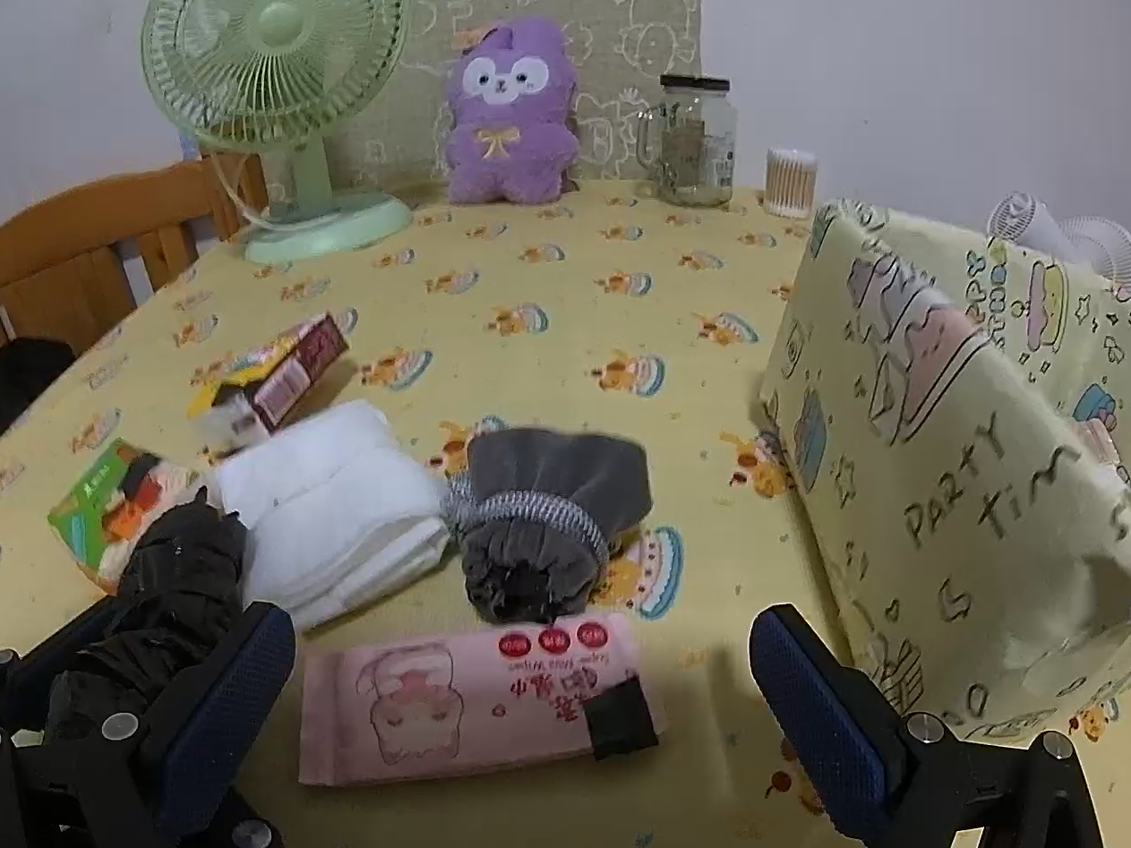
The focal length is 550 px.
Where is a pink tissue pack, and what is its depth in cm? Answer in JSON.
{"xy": [477, 702], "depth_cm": 12.9}
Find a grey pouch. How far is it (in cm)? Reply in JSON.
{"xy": [536, 512], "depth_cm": 13.8}
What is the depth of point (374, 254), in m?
0.43
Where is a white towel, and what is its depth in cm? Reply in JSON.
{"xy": [338, 512], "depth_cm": 16.1}
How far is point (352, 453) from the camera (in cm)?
18.1
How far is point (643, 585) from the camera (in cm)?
16.6
